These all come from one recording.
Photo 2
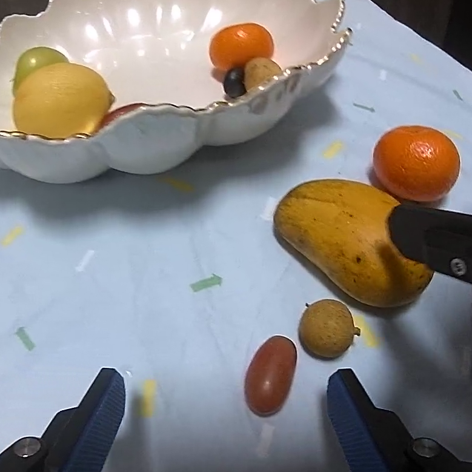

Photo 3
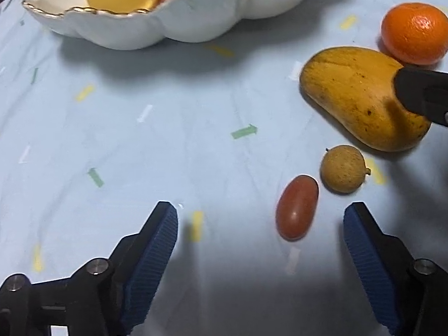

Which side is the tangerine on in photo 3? Right
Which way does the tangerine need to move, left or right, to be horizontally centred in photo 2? Left
